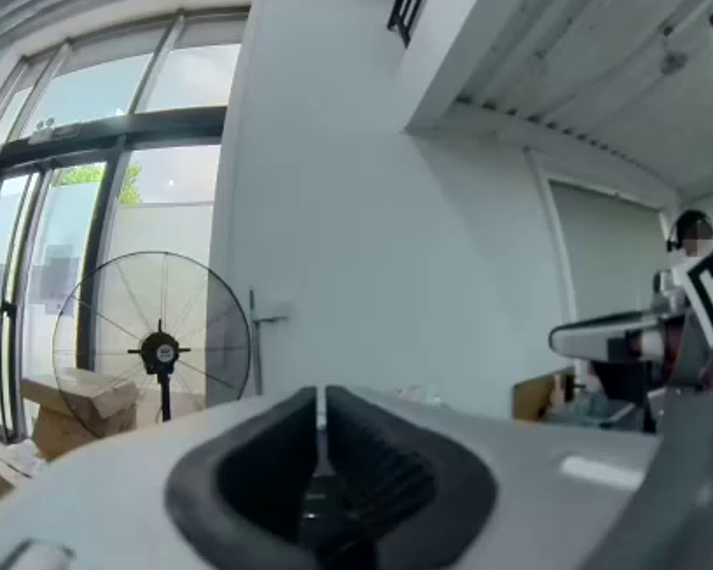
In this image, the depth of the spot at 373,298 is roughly 139.4 cm.
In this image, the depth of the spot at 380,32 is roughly 170.7 cm.
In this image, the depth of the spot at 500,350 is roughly 156.1 cm.
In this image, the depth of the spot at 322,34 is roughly 156.7 cm.
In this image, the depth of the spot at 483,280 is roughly 157.9 cm.
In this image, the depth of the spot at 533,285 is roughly 168.4 cm.
